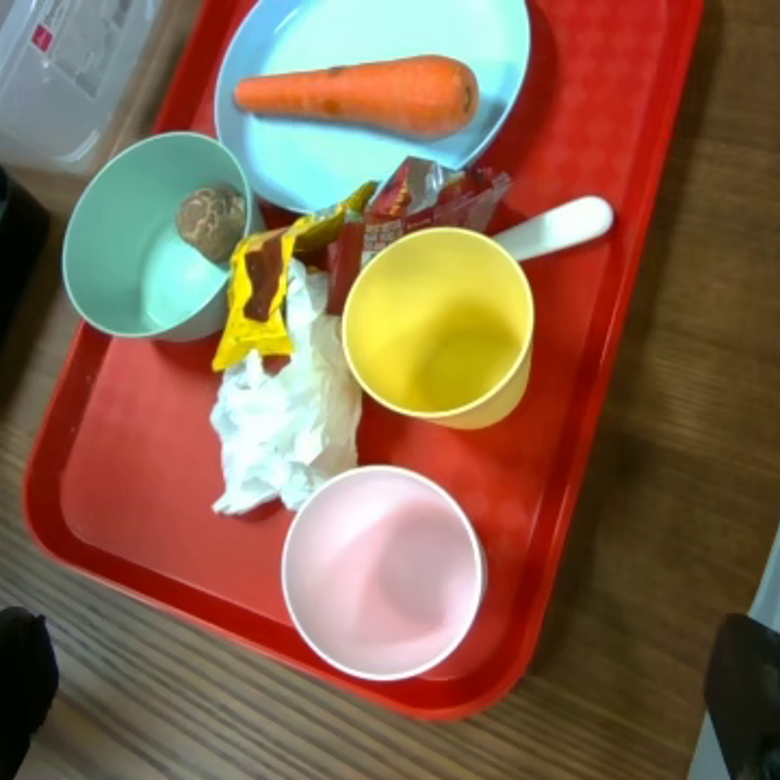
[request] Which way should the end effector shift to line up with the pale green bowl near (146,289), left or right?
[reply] left
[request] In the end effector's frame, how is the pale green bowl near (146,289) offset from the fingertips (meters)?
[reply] left by 0.139 meters, down by 0.051 meters and forward by 0.340 meters
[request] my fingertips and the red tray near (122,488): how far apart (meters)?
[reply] 0.337 meters
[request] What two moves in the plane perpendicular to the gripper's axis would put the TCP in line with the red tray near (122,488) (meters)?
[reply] left by 0.144 meters and down by 0.147 meters
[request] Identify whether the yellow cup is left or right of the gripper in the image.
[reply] right
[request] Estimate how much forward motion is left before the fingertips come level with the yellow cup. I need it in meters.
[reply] 0.234 meters
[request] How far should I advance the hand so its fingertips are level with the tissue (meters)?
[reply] 0.212 meters
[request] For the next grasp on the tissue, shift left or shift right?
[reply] left
